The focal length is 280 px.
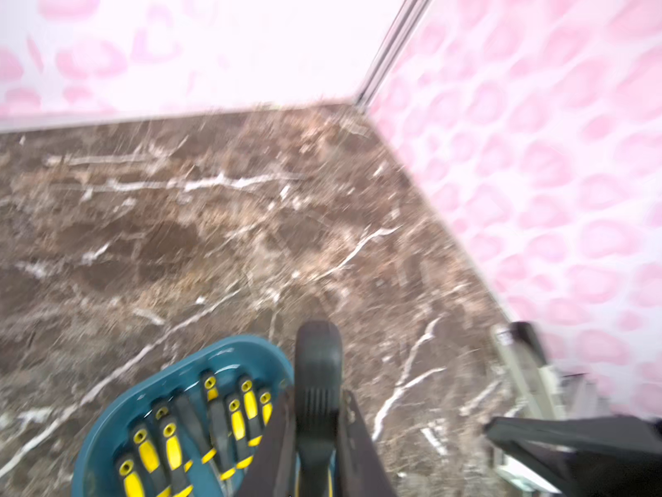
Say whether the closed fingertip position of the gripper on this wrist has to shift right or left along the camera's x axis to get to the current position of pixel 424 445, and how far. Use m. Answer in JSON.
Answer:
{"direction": "right", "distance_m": 0.122}

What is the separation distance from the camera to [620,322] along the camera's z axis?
0.506 meters

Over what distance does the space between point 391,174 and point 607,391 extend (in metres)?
0.558

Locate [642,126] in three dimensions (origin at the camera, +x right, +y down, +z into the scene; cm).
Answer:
(44.0, -16.1, 41.9)

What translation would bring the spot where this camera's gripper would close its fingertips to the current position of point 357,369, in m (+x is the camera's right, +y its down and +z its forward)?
(0.038, 0.095, 0.266)

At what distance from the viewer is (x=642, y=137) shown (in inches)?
16.61

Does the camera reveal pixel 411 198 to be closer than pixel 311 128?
No

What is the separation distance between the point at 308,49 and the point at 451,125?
327mm

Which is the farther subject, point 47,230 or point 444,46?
point 444,46

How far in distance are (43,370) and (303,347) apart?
297 mm

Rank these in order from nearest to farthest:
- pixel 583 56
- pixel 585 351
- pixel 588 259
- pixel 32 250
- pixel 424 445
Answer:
pixel 32 250
pixel 424 445
pixel 583 56
pixel 588 259
pixel 585 351

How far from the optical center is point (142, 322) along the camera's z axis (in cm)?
27.8

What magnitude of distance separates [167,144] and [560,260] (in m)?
0.695

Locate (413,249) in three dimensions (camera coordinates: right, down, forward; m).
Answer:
(0.147, 0.001, 0.513)

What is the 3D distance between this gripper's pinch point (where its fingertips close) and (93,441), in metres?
0.195

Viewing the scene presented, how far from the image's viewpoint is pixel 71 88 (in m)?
0.324

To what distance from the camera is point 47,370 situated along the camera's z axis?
9.11 inches

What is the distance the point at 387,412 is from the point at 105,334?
1.075 feet

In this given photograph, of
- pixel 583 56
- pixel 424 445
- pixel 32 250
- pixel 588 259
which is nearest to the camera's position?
pixel 32 250

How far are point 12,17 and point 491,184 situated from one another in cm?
72.4

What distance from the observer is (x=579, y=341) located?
0.560 m

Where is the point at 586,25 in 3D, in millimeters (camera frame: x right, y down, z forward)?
(370, -304, 424)

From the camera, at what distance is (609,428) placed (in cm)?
17.0

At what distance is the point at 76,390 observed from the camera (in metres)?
0.235

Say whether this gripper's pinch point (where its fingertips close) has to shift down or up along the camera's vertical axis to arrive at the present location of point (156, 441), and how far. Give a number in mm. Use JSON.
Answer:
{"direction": "down", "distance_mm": 108}

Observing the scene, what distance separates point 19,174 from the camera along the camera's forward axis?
28.6 centimetres

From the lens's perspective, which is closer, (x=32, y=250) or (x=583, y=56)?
(x=32, y=250)
